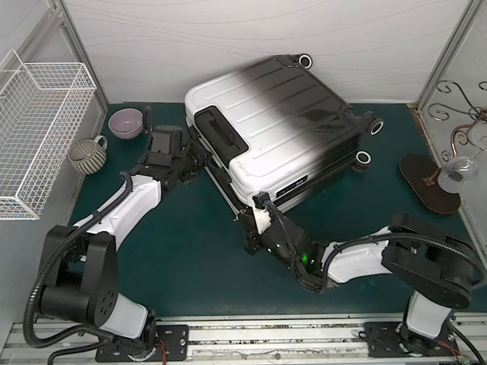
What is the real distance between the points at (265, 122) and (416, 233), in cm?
47.0
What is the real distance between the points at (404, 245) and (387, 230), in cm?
3.4
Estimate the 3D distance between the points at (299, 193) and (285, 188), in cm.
8.5
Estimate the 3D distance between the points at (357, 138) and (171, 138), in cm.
48.9
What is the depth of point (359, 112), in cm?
92.7
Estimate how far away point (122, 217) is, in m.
0.52
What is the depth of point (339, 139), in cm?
84.6
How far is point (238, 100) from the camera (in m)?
0.93
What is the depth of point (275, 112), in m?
0.90
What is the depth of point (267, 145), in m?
0.82
